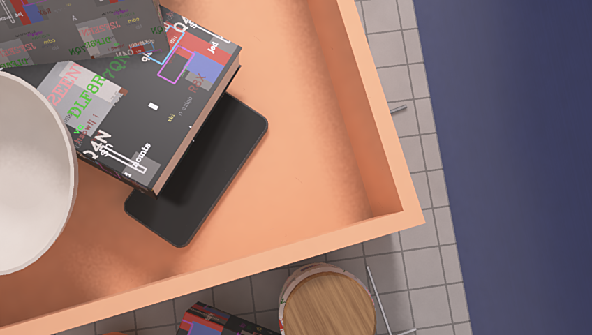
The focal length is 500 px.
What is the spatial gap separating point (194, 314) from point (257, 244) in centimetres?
9.7

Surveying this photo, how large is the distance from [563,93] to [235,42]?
1.872 feet

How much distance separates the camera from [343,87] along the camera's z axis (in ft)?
1.519

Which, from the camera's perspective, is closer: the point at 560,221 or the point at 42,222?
the point at 42,222

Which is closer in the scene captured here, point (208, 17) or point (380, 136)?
point (380, 136)

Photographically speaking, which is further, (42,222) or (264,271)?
(264,271)

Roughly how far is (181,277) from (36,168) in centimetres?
15.2

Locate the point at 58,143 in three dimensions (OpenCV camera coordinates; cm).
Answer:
(-18.6, -1.9, 39.3)

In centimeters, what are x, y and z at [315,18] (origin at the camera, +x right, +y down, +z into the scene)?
(2.0, -14.8, 49.8)

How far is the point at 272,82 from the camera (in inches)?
19.89

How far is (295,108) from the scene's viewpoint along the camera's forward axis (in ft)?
1.648

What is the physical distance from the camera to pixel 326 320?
1.246 feet

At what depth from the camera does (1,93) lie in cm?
38.8

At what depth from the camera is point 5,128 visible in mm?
406

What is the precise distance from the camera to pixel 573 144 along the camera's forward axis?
0.793m

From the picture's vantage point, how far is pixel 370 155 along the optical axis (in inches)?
16.98

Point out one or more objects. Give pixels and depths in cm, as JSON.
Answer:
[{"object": "phone", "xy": [201, 173], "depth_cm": 48.2}]

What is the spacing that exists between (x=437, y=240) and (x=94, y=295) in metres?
0.332
